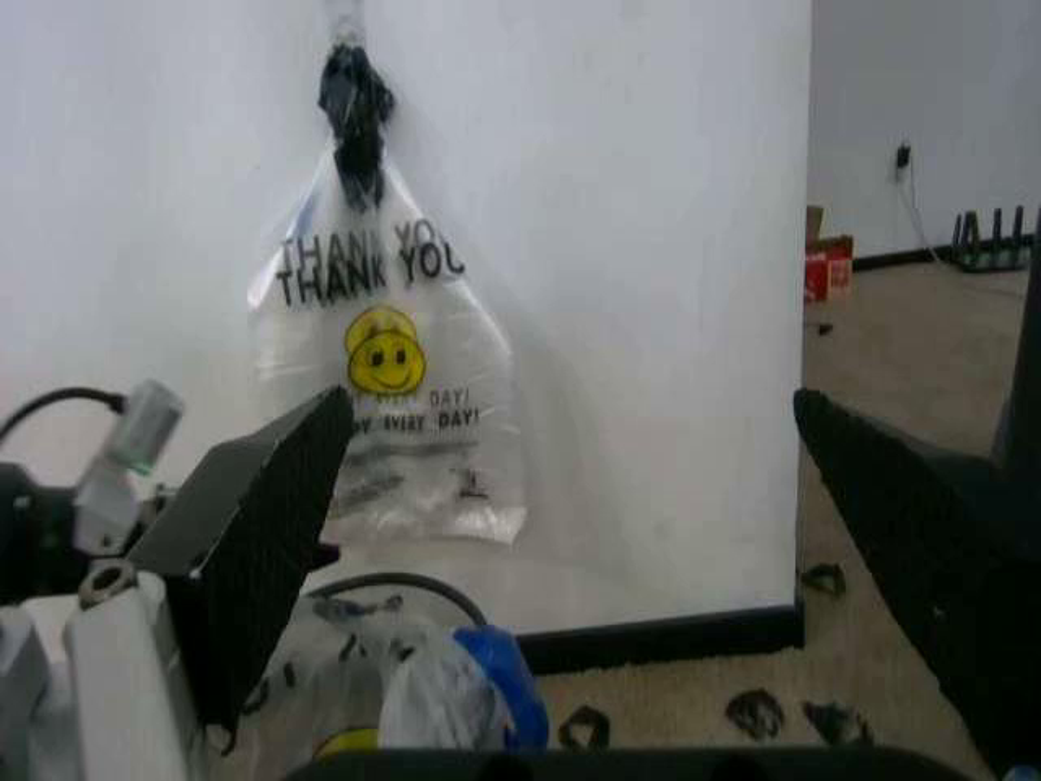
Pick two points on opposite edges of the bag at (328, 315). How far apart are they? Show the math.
Physical span: about 25.1 cm
Edges: (254, 349), (458, 256)
Span in the image = sqrt((458 - 254)^2 + (349 - 256)^2) = 224 px
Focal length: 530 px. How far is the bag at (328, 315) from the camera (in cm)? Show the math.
Depth = focal length * physical span / span in the image = 530 * 25.1 / 224 = 59.4 cm
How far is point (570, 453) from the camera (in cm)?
67.9
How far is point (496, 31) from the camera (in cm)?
57.9
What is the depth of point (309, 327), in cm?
60.9
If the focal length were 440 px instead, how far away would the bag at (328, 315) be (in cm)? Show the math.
Depth = focal length * physical span / span in the image = 440 * 25.1 / 224 = 49.3 cm
